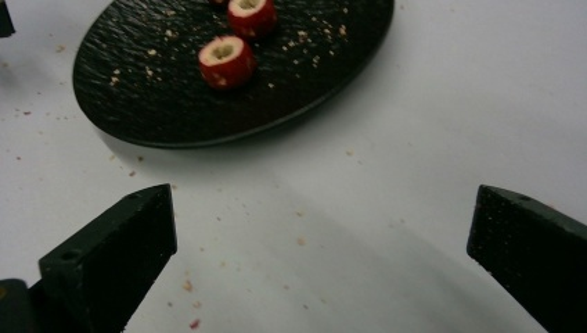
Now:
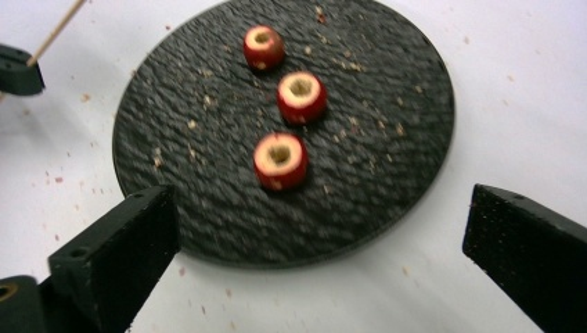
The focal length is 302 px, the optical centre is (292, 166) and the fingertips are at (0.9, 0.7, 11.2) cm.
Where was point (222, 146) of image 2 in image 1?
[178, 66]
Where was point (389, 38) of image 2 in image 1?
out of view
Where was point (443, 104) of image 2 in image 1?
[384, 2]
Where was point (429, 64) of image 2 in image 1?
out of view
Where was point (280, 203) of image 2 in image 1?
[226, 101]
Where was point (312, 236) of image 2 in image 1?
[252, 118]
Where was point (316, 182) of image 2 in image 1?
[262, 82]
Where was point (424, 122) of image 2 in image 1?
[365, 21]
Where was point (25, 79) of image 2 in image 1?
out of view
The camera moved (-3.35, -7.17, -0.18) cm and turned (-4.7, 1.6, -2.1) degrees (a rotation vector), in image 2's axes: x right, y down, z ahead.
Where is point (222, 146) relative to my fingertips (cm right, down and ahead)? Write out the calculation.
In image 1: (178, 66)
Lens distortion: small
Corrected for the turn = (178, 66) rotated by (4.7, -1.6, 2.1) degrees = (169, 32)
Shift in y = 32 - 146 = -114 px
Pixels from centre = 32 - 166 = -134 px
Depth = (focal length * move down - pixels from centre * move ahead) / shift = (302 * (-7.17) - (-134) * (-0.18)) / (-114) = (-2165.34 - 24.12) / (-114) = -2189.46 / (-114) = 19.2 cm
Right of the camera = (x - centre x) * depth / focal length = (222 - 292) * 19.2 / 302 = -4.5 cm
Down from the camera = (y - centre y) * depth / focal length = (146 - 166) * 19.2 / 302 = -1.3 cm
Offset = (right, down, depth) - fingertips = (-4.5, -1.3, 19.2) - (0.9, 0.7, 11.2) = (-5.4, -2.0, 8.0) cm
Between the fingers? no
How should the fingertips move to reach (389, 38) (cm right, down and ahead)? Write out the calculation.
In image 1: out of view, so can't triangulate
Depth by eye ~ 20.2 cm
Right of the camera = (x - centre x) * depth / focal length = (389 - 292) * 20.2 / 302 = 6.5 cm
Down from the camera = (y - centre y) * depth / focal length = (38 - 166) * 20.2 / 302 = -8.6 cm
Offset = (right, down, depth) - fingertips = (6.5, -8.6, 20.2) - (0.9, 0.7, 11.2) = (5.6, -9.3, 9.0) cm
Between the fingers? no
